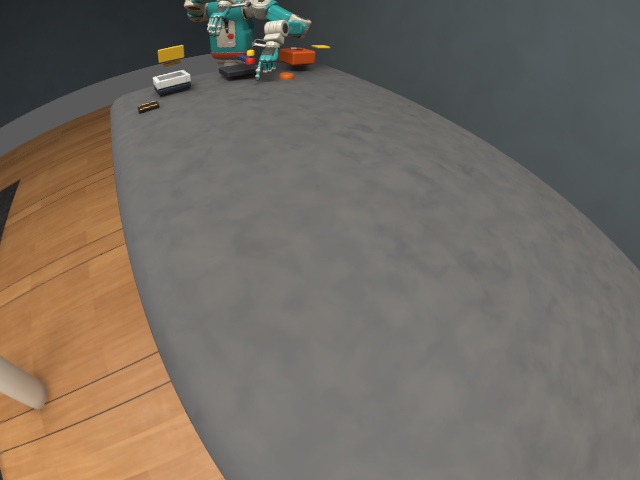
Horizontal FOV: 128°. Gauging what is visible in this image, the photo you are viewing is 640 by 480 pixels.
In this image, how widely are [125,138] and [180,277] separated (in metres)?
0.423

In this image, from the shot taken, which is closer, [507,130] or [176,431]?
[176,431]

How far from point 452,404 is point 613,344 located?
1.046 feet

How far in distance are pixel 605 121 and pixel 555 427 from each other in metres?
1.871

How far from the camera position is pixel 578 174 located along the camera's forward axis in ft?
4.144

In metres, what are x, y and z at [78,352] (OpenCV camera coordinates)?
(-1.067, 0.497, 0.877)

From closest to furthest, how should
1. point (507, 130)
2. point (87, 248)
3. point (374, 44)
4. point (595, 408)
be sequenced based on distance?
point (595, 408), point (87, 248), point (507, 130), point (374, 44)

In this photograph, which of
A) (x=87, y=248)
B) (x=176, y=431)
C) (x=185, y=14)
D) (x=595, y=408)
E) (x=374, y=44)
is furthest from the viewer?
(x=185, y=14)

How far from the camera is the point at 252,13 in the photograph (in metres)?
0.889

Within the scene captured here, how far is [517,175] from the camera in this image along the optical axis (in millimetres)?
527

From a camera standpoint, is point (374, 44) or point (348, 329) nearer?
point (348, 329)

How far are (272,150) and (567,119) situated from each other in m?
1.868

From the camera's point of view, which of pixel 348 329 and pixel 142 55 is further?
pixel 142 55

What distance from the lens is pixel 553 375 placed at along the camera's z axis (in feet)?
0.723

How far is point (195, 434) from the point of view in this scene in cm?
78.2

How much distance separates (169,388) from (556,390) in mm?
1142

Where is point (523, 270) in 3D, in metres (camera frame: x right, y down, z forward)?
(0.283, 0.042, 0.327)

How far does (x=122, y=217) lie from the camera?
36.0cm

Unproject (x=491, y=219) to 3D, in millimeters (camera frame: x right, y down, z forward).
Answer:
(272, -32, 397)

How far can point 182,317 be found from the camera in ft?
0.806

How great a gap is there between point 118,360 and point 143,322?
20.9cm

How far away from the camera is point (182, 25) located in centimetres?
419.8

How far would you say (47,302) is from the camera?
3.244ft
